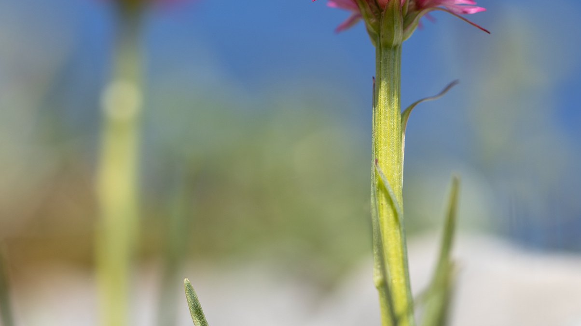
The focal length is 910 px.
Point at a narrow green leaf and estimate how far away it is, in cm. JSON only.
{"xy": [416, 104], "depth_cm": 11.3}
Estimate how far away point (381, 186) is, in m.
0.11
